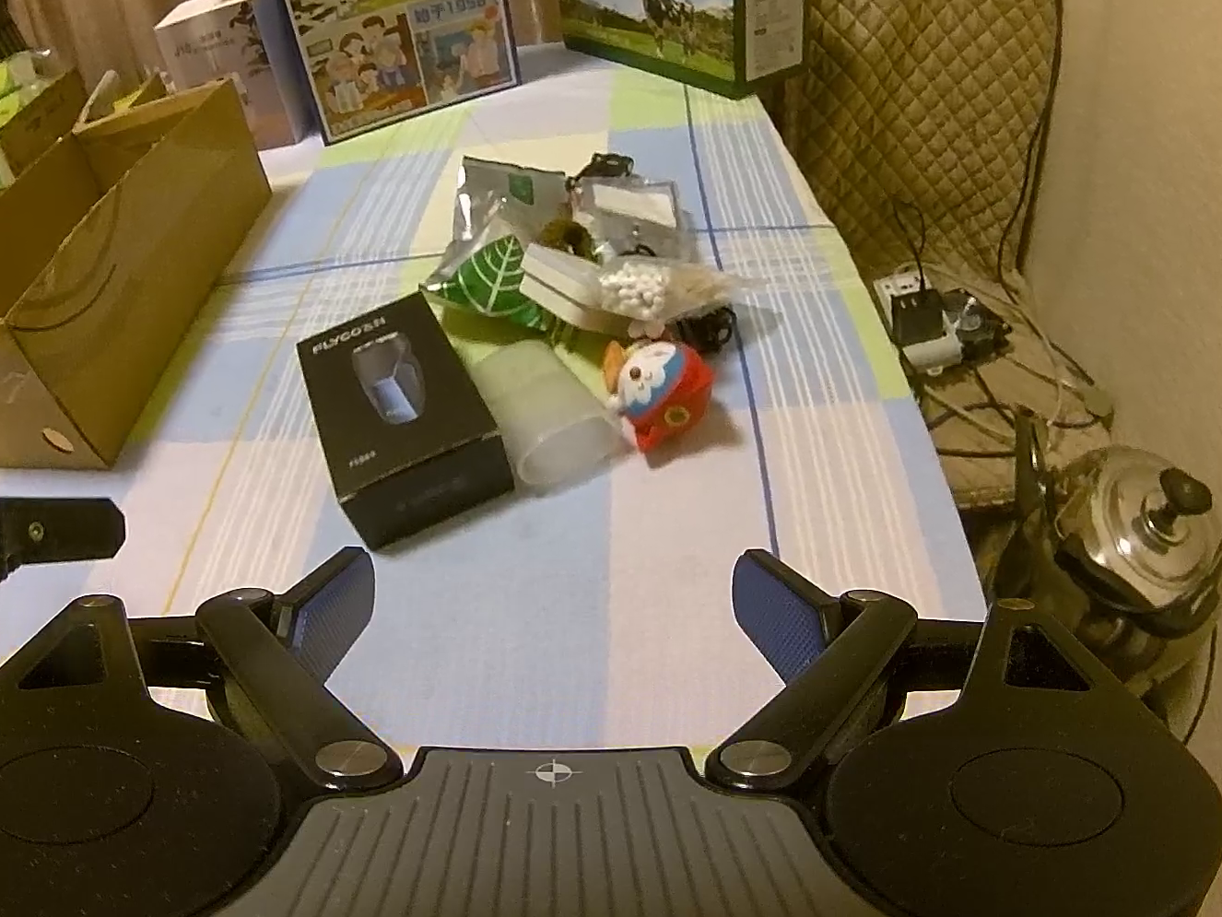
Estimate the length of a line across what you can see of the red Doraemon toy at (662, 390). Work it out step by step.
Real size: about 4.6 cm
Edges: (638, 345), (684, 431)
Size in the image = sqrt((684 - 638)^2 + (431 - 345)^2) = 98 px
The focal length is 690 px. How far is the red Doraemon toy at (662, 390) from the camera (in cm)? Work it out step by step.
Distance from the camera = focal length * real size / size in the image = 690 * 4.6 / 98 = 32.4 cm
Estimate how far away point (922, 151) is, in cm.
77.0
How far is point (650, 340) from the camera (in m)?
0.35
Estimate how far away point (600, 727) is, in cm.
24.4
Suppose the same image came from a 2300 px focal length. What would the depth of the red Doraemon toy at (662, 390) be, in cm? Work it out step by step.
Distance from the camera = focal length * real size / size in the image = 2300 * 4.6 / 98 = 108.0 cm
